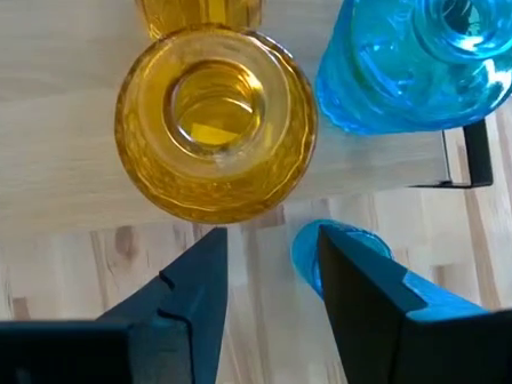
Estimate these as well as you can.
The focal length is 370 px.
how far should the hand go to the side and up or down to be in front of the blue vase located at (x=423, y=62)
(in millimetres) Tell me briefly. 51 mm right and 49 mm up, then it's aligned.
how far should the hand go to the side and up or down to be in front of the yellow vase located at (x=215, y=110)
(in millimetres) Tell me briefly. 18 mm left and 35 mm up, then it's aligned.
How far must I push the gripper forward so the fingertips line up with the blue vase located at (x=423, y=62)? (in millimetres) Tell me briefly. 33 mm in the pointing direction.
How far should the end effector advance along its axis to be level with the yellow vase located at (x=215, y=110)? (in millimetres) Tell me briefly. It's 18 mm.
